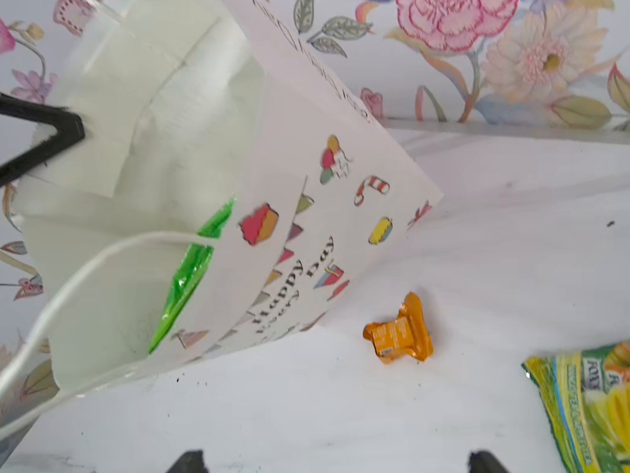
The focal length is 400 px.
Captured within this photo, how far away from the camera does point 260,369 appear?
19.20 inches

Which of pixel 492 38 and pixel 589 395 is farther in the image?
pixel 492 38

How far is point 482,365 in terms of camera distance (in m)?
0.373

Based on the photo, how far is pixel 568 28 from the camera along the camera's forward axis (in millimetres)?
430

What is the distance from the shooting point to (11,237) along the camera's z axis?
59.7 centimetres

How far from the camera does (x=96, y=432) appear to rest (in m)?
0.547

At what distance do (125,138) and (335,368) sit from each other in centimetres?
29.6

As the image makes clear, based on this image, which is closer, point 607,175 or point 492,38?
point 607,175

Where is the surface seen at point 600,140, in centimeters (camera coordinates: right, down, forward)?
(34.5, -10.8, 46.8)

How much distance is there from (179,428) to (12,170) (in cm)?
35.0

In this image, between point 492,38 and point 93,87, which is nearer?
point 93,87

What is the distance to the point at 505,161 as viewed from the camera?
49.8 cm

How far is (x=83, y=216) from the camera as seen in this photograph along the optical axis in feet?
0.960

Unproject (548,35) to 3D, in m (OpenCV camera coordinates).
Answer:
(0.265, -0.211, 0.446)

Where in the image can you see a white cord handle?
[33,339]

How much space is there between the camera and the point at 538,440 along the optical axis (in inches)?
12.65

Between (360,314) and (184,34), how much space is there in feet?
1.041

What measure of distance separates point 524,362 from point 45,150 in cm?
40.1
